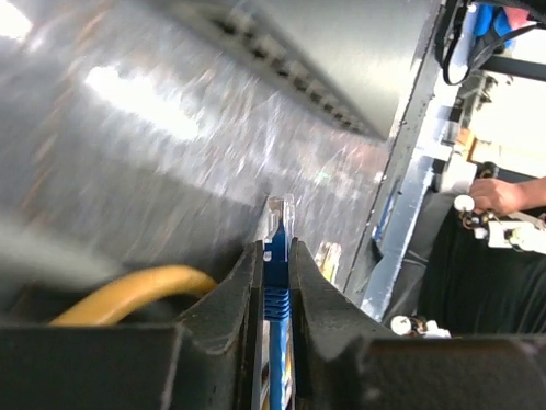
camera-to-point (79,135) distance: 7.1 centimetres
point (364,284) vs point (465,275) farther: point (465,275)
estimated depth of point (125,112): 7.9 centimetres
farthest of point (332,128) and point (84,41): point (332,128)
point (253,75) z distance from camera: 11.7 centimetres
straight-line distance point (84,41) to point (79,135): 1.5 centimetres
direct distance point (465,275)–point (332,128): 82.7 centimetres
